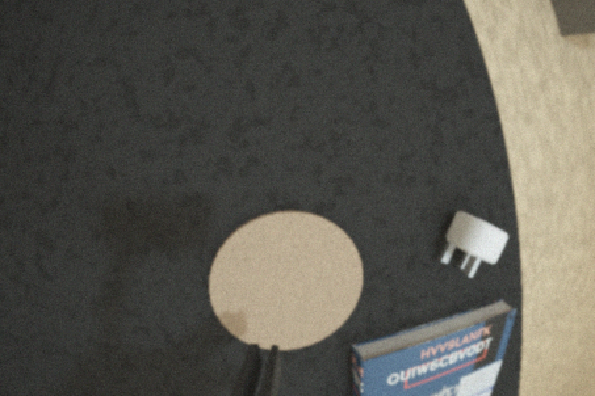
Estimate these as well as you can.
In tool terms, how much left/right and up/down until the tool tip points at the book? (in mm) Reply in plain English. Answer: Move 110 mm right and 117 mm down to align with the book.
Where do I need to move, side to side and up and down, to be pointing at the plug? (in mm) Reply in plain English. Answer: That's 121 mm right and 27 mm up.
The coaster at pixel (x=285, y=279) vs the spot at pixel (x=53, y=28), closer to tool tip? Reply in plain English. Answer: Closer one's the coaster.
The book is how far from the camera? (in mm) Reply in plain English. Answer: Around 251 mm.
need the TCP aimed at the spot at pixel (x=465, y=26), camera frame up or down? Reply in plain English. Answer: The answer is up.
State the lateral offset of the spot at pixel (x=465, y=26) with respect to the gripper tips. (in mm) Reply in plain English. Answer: My estimate is 121 mm right.
